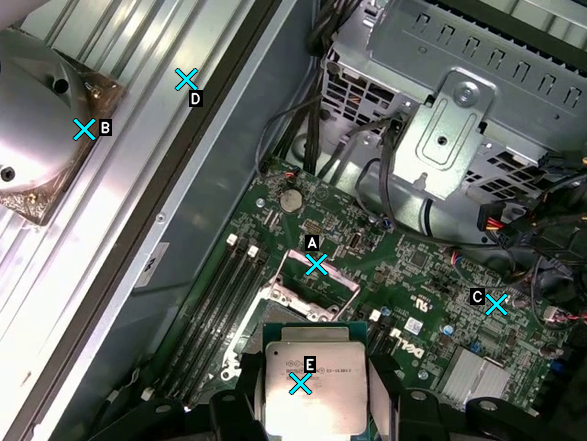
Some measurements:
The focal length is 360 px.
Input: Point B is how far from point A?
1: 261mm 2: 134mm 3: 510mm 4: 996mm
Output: 1: 261mm
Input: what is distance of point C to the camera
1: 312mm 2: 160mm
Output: 1: 312mm
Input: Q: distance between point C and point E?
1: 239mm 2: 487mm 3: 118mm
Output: 1: 239mm
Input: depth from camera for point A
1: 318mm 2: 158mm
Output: 1: 318mm
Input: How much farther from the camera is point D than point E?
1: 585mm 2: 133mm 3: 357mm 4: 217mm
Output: 4: 217mm
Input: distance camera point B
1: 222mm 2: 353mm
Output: 2: 353mm
